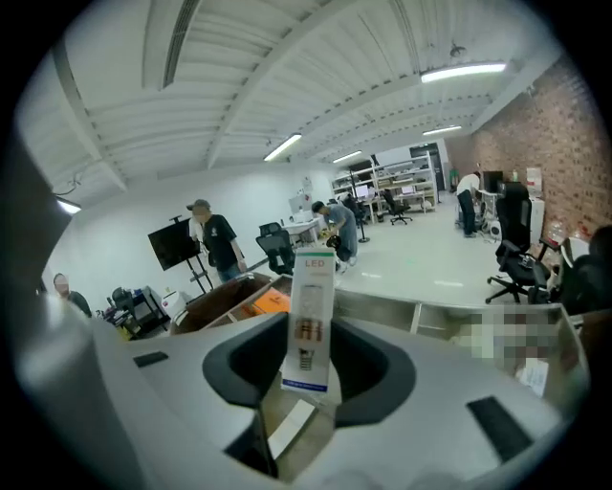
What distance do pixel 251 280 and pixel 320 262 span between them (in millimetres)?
646

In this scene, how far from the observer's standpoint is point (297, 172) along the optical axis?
14.307 feet

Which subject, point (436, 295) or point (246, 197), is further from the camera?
point (246, 197)

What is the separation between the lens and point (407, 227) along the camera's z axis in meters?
3.229

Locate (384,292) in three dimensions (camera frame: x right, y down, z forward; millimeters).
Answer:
(1020, 662, 1684)

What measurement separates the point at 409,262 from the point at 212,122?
378.8 cm

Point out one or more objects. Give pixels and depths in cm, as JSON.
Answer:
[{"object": "upright bulb box", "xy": [311, 288], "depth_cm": 10.8}]

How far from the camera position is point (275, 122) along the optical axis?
217.1cm

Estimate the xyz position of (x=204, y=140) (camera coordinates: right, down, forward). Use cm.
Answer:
(-181.0, -179.1, 187.1)

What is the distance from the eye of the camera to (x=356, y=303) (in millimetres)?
329

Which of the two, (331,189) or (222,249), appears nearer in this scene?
(222,249)

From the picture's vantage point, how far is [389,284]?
177.2cm

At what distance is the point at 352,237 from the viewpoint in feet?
7.773

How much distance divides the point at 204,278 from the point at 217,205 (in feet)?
5.401

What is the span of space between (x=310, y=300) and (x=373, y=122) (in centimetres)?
422.0

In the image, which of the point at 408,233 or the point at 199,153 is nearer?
the point at 199,153

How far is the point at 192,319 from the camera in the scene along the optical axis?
49.5 centimetres

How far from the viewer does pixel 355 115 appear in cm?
235.6
